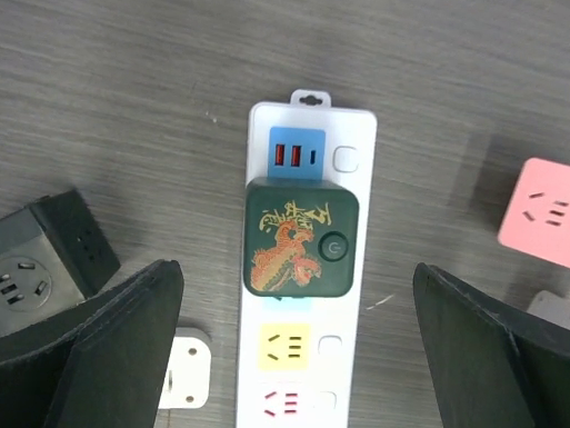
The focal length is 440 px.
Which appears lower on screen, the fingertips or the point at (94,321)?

The point at (94,321)

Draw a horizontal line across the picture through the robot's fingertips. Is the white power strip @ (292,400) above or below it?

Below

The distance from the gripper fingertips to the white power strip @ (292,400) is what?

Approximately 7 in

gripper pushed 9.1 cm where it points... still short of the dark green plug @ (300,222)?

No

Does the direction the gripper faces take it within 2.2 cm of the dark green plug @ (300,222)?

No

